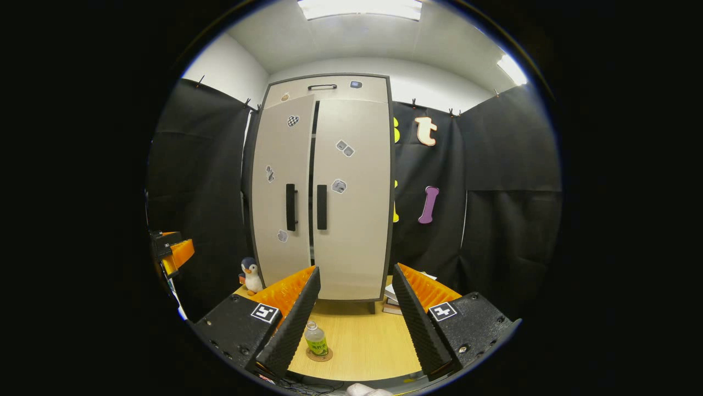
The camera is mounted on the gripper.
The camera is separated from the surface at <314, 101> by 45.2cm.
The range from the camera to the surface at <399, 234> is 107.9cm.
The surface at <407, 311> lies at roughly 9.1cm from the camera.
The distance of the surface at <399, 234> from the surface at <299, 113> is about 98.2cm.
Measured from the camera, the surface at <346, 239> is 51.9cm away.
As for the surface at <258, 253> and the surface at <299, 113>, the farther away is the surface at <258, 253>.
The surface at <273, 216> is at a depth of 51.2cm.
